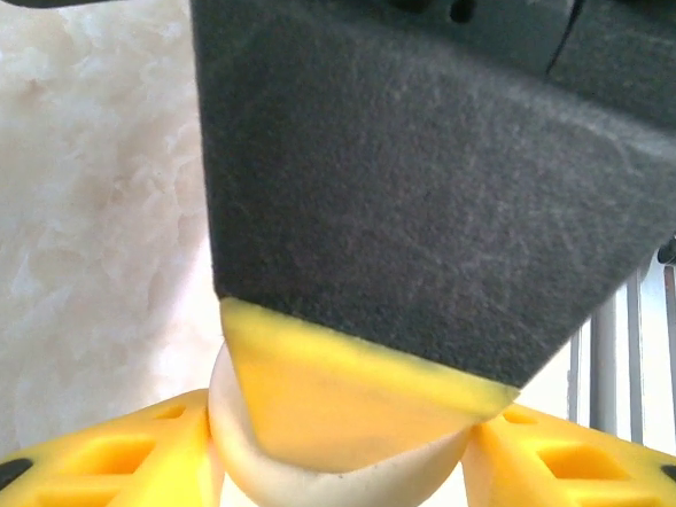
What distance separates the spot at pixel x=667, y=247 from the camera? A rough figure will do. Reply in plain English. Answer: From where the picture was taken, the spot at pixel x=667, y=247 is about 32 cm away.
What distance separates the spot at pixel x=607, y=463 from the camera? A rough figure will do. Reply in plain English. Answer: From where the picture was taken, the spot at pixel x=607, y=463 is about 6 cm away.
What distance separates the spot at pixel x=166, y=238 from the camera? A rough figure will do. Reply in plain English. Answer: From where the picture was taken, the spot at pixel x=166, y=238 is about 25 cm away.
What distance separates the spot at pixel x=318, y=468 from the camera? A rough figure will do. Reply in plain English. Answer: From where the picture was taken, the spot at pixel x=318, y=468 is about 8 cm away.
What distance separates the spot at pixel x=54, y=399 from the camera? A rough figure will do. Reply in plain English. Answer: From where the picture was taken, the spot at pixel x=54, y=399 is about 21 cm away.
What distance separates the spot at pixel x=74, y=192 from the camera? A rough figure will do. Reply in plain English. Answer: From where the picture was taken, the spot at pixel x=74, y=192 is about 25 cm away.
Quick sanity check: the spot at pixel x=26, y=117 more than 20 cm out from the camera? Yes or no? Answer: yes
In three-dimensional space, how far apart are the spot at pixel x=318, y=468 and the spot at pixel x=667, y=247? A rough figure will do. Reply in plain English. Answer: Taking depth into account, the spot at pixel x=318, y=468 and the spot at pixel x=667, y=247 are 34 cm apart.
